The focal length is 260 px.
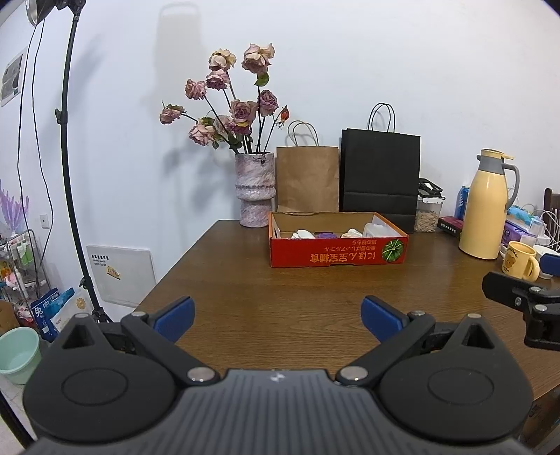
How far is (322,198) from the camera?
0.845 metres

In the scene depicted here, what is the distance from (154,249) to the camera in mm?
1062

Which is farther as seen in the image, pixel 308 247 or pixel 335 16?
pixel 335 16

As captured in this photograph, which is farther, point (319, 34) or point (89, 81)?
point (89, 81)

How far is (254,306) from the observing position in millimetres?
448

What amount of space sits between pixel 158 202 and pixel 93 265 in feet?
1.919

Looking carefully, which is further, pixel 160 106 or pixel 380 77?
pixel 160 106

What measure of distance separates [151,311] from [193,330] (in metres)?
0.104

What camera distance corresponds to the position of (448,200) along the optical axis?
2.874 ft

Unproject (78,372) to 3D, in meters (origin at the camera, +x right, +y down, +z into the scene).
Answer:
(-0.053, 0.037, 0.047)

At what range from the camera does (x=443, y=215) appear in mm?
899

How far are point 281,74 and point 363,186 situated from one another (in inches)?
18.88

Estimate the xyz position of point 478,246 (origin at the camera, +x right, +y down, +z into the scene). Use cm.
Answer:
(58.1, 3.6, 59.4)

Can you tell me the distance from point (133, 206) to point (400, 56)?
4.045ft

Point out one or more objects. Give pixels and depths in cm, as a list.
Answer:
- wooden table [314,291]: 49.4 cm
- red cardboard box [337,251]: 57.5 cm
- black paper bag [379,179]: 77.3 cm
- brown paper bag [307,179]: 84.1 cm
- light stand [66,175]: 61.6 cm

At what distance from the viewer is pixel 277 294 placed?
48.4 cm

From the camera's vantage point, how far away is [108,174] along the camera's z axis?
38.12 inches

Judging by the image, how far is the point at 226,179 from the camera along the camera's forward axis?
0.935 m
